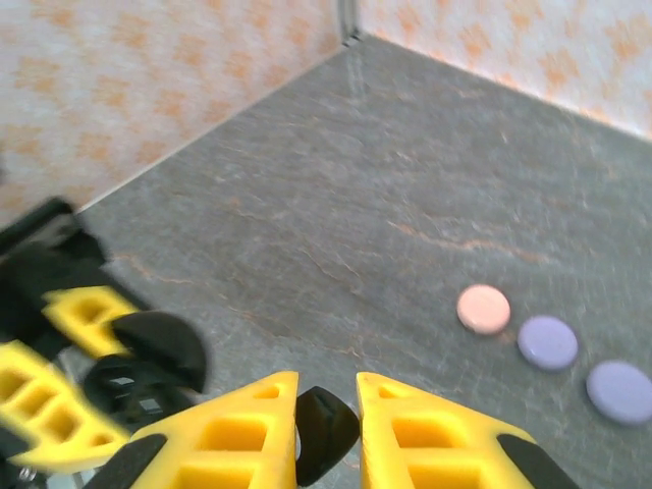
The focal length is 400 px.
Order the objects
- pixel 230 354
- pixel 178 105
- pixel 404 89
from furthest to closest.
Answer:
pixel 178 105, pixel 404 89, pixel 230 354

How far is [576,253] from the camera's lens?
426 millimetres

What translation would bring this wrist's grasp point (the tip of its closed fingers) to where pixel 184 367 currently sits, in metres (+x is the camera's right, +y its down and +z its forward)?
(-0.051, 0.009, 0.044)

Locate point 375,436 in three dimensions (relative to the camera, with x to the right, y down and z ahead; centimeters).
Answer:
(0.7, 3.1, 6.4)

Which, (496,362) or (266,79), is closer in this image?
(496,362)

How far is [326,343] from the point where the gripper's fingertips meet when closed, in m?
0.33

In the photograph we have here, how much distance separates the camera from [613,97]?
1.740 ft

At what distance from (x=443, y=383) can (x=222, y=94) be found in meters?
0.63

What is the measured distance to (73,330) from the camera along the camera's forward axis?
0.15 meters

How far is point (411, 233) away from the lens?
1.564 ft

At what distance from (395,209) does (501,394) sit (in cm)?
24.2

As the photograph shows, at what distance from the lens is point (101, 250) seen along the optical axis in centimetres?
20.1

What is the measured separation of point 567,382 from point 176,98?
0.69 metres

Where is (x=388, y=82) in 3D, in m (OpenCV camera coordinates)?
(0.099, -0.270, 0.673)

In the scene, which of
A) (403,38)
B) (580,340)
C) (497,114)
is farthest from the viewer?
(403,38)

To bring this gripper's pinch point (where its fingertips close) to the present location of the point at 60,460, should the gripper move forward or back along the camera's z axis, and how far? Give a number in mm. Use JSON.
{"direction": "forward", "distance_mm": 43}

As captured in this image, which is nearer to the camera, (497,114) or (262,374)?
(262,374)

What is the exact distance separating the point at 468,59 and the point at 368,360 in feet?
1.78

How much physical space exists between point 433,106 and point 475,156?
0.416 ft

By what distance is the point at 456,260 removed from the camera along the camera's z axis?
0.44 m

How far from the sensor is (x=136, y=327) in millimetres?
143

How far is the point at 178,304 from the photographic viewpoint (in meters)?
0.47

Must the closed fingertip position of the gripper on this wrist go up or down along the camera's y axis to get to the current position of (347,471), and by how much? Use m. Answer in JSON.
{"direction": "down", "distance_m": 0.162}

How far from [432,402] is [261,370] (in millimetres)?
357

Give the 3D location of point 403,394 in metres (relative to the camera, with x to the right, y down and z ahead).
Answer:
(0.015, 0.030, 0.079)

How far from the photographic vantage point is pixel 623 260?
41.2 centimetres

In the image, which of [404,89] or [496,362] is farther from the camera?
[404,89]
